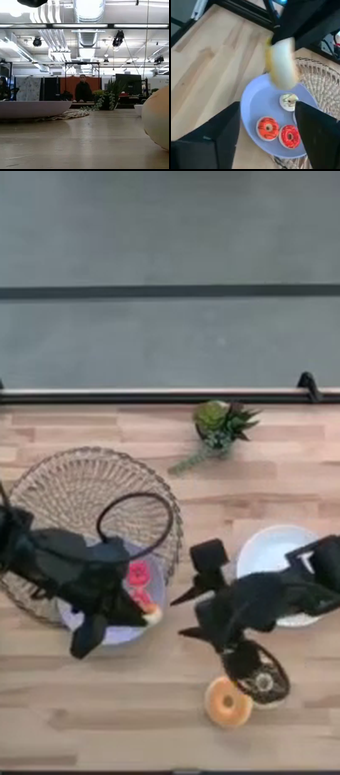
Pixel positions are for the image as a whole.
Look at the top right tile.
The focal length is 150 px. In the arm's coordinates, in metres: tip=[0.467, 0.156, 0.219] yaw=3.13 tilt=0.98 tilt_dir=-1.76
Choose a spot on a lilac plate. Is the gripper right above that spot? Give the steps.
Lilac plate: pixel (252, 105)
Where the gripper would land: (231, 157)
Error right in the picture ≈ 0.036 m
Error up in the picture ≈ 0.106 m
Picture right, in the arm's axes = (cos(yaw), sin(yaw)) = (cos(3.13), sin(3.13)) = (-1.000, 0.012)
Picture up, in the arm's axes = (-sin(yaw), cos(yaw)) = (-0.012, -1.000)
Move = error right × picture right + error up × picture up = 0.036 × (-1.000, 0.012) + 0.106 × (-0.012, -1.000) = (-0.037, -0.106) m
Target = tip + move = (0.467, 0.156) + (-0.037, -0.106) = (0.430, 0.050) m
Length of the move = √((-0.037)² + (-0.106)²) = 0.112 m
Lined up (within 0.02 m)? 0.112 ≥ 0.02, so no
